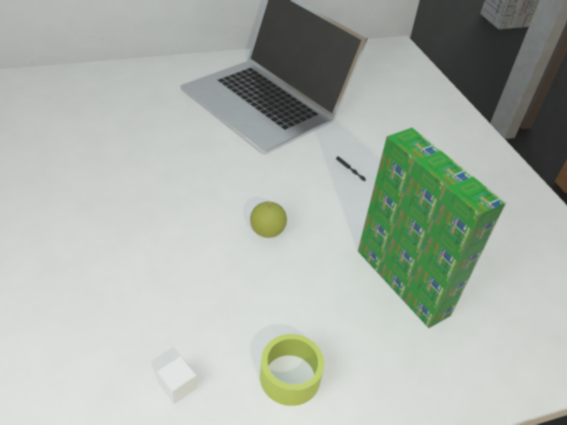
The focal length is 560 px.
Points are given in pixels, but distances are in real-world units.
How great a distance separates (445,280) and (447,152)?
524 millimetres

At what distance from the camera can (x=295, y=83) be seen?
55.77 inches

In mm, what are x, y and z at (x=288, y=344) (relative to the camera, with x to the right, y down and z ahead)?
(9, 205, 872)

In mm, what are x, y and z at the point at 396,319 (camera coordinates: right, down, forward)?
(193, 183, 961)

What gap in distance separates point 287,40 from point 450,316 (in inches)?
31.70

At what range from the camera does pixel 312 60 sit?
53.86 inches

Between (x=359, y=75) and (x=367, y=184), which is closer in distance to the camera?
(x=367, y=184)

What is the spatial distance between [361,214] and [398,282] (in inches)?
7.96

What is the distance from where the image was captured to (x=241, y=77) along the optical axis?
145.6cm

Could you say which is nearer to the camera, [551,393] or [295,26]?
[551,393]

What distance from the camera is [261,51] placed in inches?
58.18

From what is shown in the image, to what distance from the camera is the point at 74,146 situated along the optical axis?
1.226m

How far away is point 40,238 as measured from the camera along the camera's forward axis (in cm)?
103.1

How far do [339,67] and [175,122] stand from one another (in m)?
0.407

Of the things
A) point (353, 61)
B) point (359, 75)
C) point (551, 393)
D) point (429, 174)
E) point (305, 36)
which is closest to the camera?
point (429, 174)

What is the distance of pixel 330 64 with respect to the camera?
133.4 centimetres

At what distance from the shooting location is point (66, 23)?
54.76 inches
